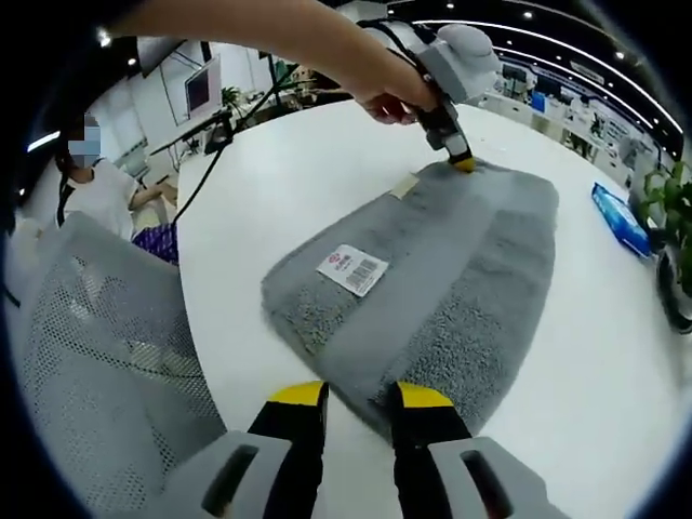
- straight-line distance the barcode label near (354, 268) to the spot at (463, 385): 10.7 cm
- the barcode label near (354, 268) depth: 16.4 cm
- sensor-to-spot at (428, 303) distance: 14.0 cm
